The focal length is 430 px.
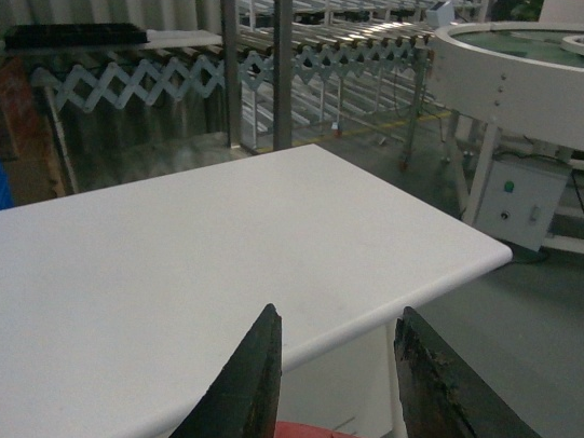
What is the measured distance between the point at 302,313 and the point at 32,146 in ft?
3.30

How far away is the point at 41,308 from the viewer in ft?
1.59

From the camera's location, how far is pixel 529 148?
5.674 ft

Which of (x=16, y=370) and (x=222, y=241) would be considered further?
(x=222, y=241)

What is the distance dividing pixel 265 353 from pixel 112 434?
0.34 meters

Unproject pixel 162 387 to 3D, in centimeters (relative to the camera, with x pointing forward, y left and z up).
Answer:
(39.4, 11.9, -15.5)

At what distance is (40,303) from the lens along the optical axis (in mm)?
493

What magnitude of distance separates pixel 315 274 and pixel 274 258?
0.06m

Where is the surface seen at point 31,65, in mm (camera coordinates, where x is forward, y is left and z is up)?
(1482, 884, 523)

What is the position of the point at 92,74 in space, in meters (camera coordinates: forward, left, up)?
(1.545, 0.709, 0.511)

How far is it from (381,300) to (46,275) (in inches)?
16.14

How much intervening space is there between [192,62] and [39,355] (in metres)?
1.52

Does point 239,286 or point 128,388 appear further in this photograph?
point 239,286

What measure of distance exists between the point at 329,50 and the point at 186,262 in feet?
5.62

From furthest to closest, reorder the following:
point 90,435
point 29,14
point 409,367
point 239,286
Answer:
1. point 29,14
2. point 239,286
3. point 90,435
4. point 409,367

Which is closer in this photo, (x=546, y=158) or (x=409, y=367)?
(x=409, y=367)

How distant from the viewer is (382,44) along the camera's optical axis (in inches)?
86.83

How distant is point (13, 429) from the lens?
0.36 meters

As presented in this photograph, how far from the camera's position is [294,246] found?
0.60 m

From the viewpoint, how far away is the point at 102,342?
17.43 inches

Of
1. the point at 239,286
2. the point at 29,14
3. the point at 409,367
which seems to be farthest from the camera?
the point at 29,14

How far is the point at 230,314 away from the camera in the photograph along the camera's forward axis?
481mm

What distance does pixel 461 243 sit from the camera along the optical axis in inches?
24.14
